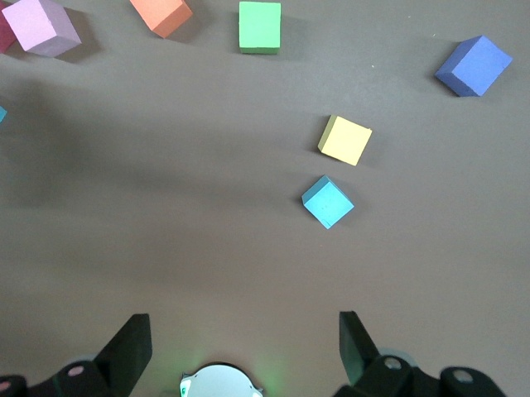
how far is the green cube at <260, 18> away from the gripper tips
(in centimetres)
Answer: My estimate: 43.4cm.
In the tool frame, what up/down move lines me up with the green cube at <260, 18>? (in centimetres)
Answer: Move the gripper 28.4cm up.
